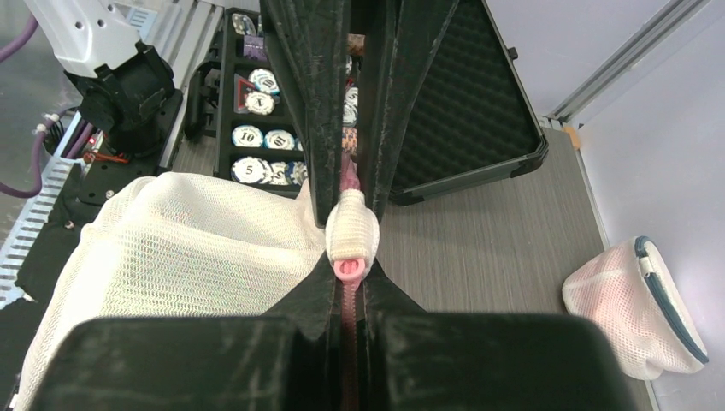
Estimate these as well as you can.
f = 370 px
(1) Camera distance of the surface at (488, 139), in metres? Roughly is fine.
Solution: 0.48
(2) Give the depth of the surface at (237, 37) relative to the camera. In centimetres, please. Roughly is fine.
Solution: 54
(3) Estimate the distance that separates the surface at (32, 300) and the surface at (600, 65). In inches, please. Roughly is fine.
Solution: 37
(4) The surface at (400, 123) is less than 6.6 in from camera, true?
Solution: yes
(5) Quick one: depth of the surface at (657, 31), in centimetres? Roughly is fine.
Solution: 62
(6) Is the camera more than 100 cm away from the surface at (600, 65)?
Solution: no
